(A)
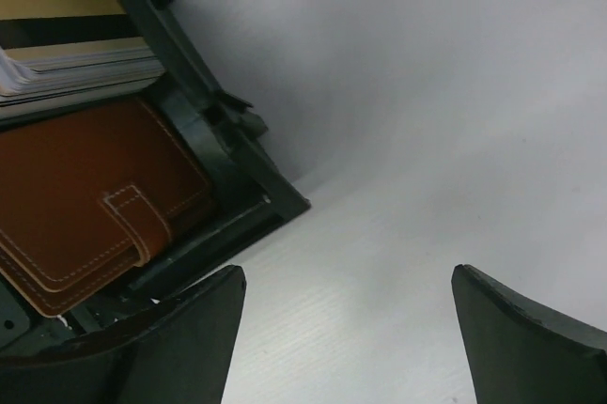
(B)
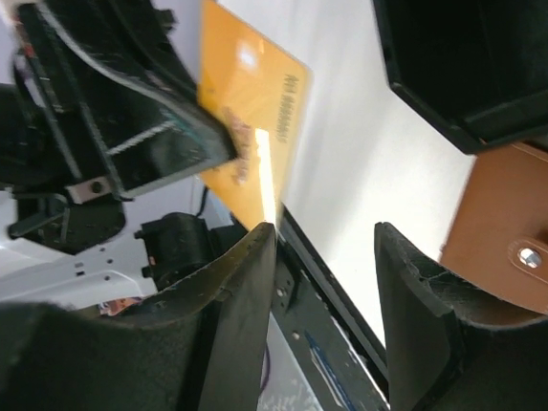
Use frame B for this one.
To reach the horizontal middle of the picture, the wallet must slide left.
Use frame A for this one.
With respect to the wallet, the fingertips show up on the right side of the frame.
